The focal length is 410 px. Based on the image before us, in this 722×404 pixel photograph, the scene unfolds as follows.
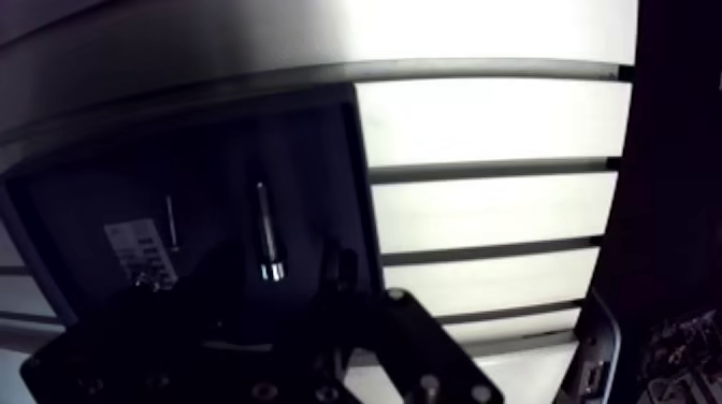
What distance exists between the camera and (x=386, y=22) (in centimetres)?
15.9

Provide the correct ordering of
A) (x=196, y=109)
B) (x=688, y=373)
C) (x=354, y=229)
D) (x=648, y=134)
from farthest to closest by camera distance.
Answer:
(x=688, y=373) > (x=648, y=134) > (x=354, y=229) > (x=196, y=109)

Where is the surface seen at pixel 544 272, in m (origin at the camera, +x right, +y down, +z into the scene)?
(0.112, 0.035, 0.226)

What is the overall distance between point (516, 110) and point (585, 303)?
0.17 meters

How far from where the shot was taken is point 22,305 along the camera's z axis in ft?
0.82

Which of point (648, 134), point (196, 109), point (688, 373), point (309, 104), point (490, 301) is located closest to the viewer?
point (309, 104)

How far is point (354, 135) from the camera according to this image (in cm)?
16.4

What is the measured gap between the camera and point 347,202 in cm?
19.4

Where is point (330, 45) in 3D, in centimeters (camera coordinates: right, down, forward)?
(-1.1, -7.1, 16.4)

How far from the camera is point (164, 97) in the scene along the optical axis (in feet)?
0.58

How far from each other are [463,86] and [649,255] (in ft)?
5.48

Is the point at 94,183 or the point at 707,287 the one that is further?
the point at 707,287

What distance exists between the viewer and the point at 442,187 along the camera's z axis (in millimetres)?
199

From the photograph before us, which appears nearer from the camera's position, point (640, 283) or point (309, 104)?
point (309, 104)

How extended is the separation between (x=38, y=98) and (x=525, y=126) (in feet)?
0.84

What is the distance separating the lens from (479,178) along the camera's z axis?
0.20 metres

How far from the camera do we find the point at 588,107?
175mm

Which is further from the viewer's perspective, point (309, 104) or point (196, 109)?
point (196, 109)

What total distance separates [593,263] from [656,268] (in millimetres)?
1650

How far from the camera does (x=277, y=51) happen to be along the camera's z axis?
0.540 ft

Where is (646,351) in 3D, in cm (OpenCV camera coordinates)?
(145.3, 69.6, 160.6)

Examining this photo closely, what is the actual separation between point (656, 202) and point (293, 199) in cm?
155.9

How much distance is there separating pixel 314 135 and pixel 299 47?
1.55 inches
